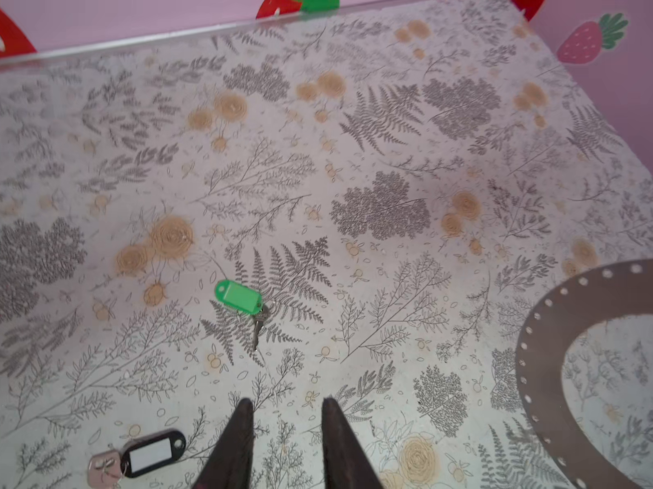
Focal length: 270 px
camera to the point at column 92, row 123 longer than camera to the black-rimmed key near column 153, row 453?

Yes

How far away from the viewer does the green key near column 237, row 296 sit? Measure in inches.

About 10.2 in

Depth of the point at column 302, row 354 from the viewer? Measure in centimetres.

About 26.4 cm

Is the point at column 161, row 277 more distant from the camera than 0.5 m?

No

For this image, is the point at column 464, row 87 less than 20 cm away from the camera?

No

